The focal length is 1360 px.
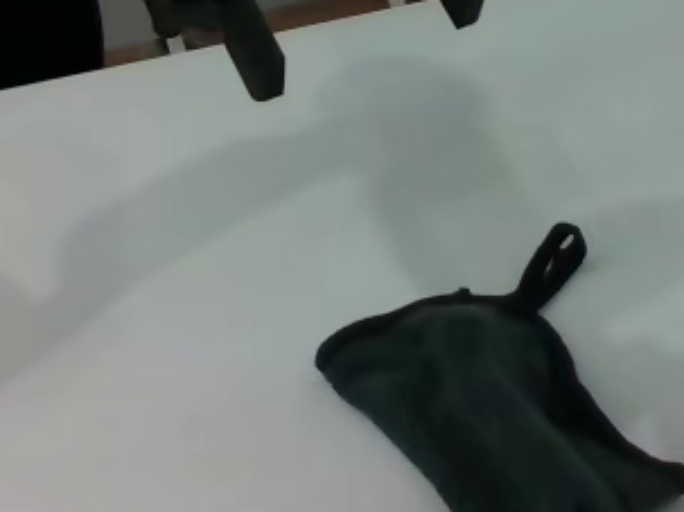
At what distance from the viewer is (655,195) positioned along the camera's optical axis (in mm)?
575

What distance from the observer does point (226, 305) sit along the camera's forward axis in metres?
0.567

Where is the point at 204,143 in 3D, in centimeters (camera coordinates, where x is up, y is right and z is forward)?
(5.5, -6.6, 66.8)

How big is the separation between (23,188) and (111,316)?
0.119 metres

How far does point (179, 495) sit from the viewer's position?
19.20 inches

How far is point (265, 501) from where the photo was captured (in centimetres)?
47.9

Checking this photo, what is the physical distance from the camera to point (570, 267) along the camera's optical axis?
21.34 inches

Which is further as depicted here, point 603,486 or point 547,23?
point 547,23

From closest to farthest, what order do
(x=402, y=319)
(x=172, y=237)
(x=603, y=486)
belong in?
(x=603, y=486), (x=402, y=319), (x=172, y=237)

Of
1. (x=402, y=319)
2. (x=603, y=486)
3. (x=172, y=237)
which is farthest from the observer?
(x=172, y=237)

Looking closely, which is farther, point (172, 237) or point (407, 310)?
point (172, 237)

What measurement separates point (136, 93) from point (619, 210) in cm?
27.4

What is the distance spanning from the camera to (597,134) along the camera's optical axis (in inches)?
24.39

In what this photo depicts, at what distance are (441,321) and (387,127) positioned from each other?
0.173 m

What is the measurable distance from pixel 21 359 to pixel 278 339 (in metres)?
0.102

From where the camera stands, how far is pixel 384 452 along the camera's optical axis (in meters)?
0.486

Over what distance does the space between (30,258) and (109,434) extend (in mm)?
126

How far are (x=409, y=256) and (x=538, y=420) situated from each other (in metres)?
0.134

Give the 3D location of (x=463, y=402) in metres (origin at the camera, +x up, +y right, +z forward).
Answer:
(-0.051, 0.042, 0.474)

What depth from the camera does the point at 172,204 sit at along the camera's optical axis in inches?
24.86

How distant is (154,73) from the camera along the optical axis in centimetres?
73.2

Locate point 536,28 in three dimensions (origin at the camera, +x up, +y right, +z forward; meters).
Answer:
(0.120, 0.101, 0.706)

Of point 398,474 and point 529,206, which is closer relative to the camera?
point 398,474
